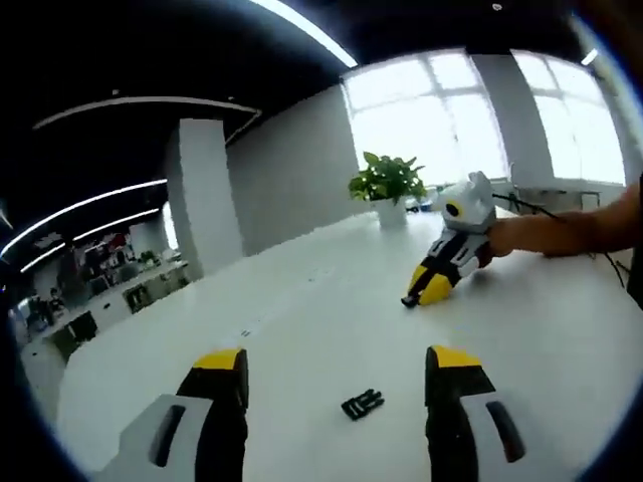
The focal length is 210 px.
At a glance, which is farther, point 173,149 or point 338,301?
point 173,149

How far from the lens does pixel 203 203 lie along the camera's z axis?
2094 mm

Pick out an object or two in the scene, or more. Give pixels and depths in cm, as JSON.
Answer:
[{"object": "desk", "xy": [301, 331], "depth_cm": 27.3}]

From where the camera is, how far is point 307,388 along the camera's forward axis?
17.2 centimetres

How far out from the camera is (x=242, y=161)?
10.083 feet

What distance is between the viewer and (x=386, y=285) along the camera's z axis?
0.358m

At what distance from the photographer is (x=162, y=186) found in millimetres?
3763

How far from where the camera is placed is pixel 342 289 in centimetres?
38.4

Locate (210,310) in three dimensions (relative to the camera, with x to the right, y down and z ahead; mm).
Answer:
(-266, 124, 403)

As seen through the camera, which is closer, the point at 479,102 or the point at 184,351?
the point at 184,351

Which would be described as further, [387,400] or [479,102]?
[479,102]

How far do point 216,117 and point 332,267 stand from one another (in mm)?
3071

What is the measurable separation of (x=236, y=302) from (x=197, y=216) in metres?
2.148

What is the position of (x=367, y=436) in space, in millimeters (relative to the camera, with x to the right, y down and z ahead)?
(26, 131, 110)

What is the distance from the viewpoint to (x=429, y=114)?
5.912 feet

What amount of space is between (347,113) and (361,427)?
8.970 ft

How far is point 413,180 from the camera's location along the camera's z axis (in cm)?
87.6

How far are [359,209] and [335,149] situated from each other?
803 millimetres
